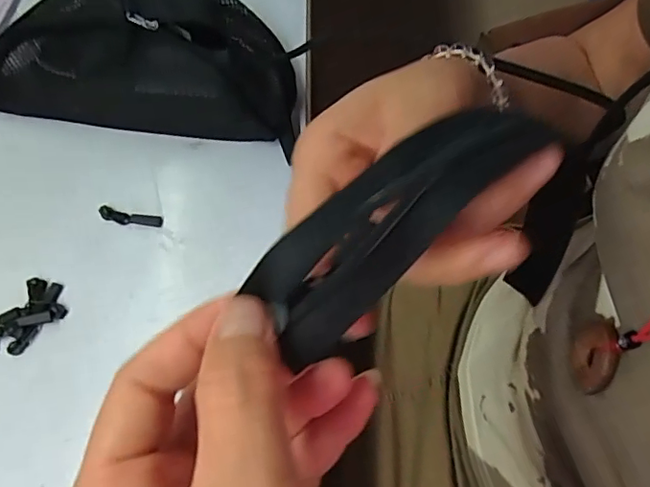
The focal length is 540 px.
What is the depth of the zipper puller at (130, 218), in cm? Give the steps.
Opposite edges: (98, 211), (162, 225)
Real size ≈ 5.4 cm
Size in pixels = √((162 − 98)² + (225 − 211)²) = 66 px
Distance = focal length × real size ÷ size in pixels = 540 × 5.4 ÷ 66 = 44.2 cm
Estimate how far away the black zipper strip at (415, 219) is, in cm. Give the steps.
Opposite edges: (281, 357), (541, 121)
Real size ≈ 11.1 cm
Size in pixels = √((541 − 281)² + (357 − 121)²) = 351 px
Distance = focal length × real size ÷ size in pixels = 540 × 11.1 ÷ 351 = 17.1 cm
